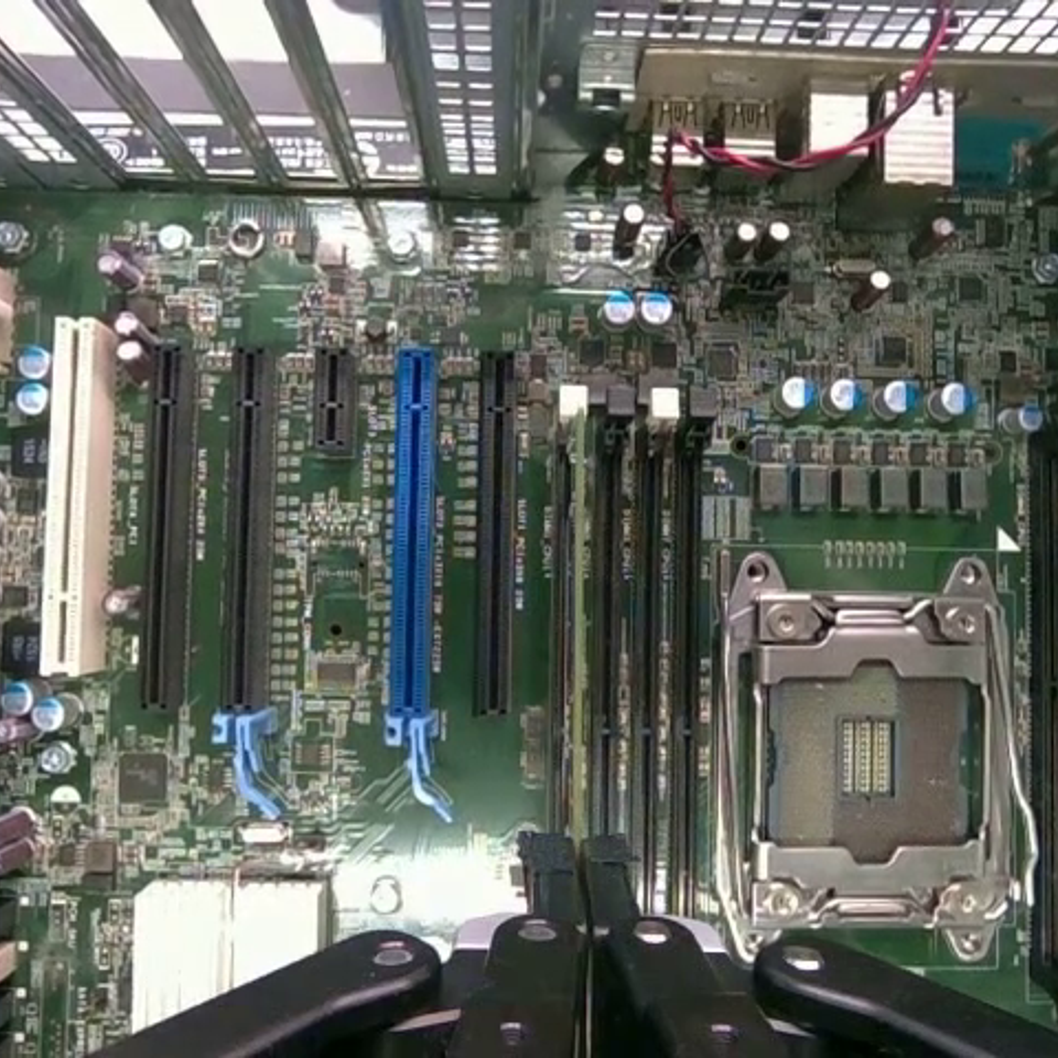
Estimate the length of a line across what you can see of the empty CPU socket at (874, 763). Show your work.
Actual span ≈ 8.3 cm
Endpoints: (868, 593), (881, 924)
Apparent span = √((881 − 868)² + (924 − 593)²) = 331 px
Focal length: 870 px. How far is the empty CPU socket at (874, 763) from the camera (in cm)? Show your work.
Distance = focal length × actual span / apparent span = 870 × 8.3 / 331 = 21.8 cm
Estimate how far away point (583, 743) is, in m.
0.213
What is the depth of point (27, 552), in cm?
21.7
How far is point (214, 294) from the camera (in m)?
0.223
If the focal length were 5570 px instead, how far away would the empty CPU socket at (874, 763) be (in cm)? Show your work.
Distance = focal length × actual span / apparent span = 5570 × 8.3 / 331 = 139.7 cm
